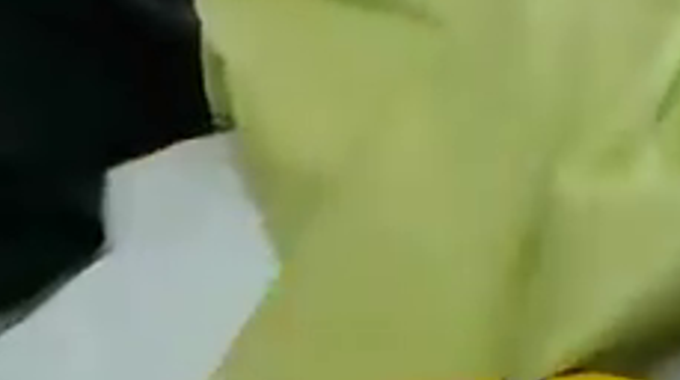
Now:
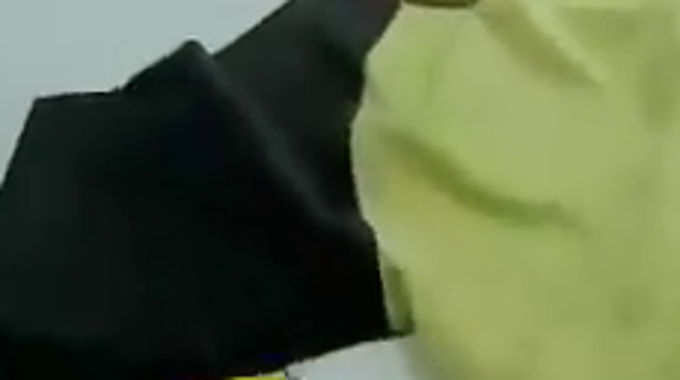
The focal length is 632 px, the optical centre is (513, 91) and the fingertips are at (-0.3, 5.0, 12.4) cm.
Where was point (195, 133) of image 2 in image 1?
out of view
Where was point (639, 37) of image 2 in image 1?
out of view
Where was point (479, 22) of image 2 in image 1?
out of view
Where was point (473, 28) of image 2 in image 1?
out of view
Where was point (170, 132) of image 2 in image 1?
out of view
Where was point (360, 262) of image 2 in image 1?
[187, 58]
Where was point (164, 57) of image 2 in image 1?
out of view
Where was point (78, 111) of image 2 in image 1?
out of view
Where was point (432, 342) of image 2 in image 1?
[256, 136]
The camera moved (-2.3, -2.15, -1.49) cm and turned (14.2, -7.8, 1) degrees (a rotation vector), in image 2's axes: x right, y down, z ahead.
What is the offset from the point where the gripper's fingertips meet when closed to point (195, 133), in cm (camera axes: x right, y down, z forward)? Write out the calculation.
In image 1: out of view, so can't triangulate
Depth ~ 20.7 cm
Right of the camera ~ -11.5 cm
Down from the camera ~ 1.5 cm
From the fingertips = (right, down, depth) - fingertips = (-11.5, 1.5, 20.7) - (-0.3, 5.0, 12.4) = (-11.2, -3.5, 8.3) cm
Between the fingers? no
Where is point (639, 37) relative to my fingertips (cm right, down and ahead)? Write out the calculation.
In image 1: out of view, so can't triangulate
Depth ~ 31.3 cm
Right of the camera ~ 6.4 cm
Down from the camera ~ -2.7 cm
From the fingertips = (right, down, depth) - fingertips = (6.4, -2.7, 31.3) - (-0.3, 5.0, 12.4) = (6.7, -7.7, 18.9) cm
Between the fingers? no
